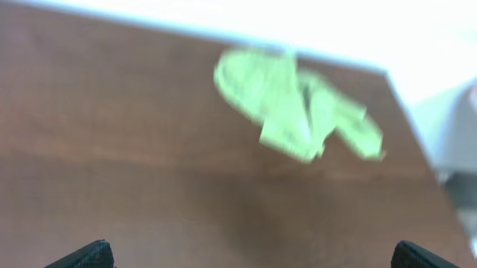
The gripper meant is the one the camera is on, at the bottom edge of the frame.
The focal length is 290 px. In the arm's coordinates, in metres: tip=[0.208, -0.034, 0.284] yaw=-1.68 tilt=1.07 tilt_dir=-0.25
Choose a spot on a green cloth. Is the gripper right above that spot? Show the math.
Green cloth: at (291, 102)
Going straight down, the gripper lands: below the image
Gap right in the image ≈ 0.138 m
Gap up in the image ≈ 0.354 m
Image right, in the arm's axes = (cos(yaw), sin(yaw)) = (cos(-1.68), sin(-1.68)) = (-0.109, -0.994)
Image up, in the arm's axes = (-sin(yaw), cos(yaw)) = (0.994, -0.109)
Move = gap right × image right + gap up × image up = 0.138 × (-0.109, -0.994) + 0.354 × (0.994, -0.109) = (0.337, -0.176) m
Goal = tip + move = (0.208, -0.034) + (0.337, -0.176) = (0.545, -0.210) m
Distance to move = √(0.337² + (-0.176)²) = 0.380 m
Lined up (within 0.02 m)? 0.380 ≥ 0.02, so no
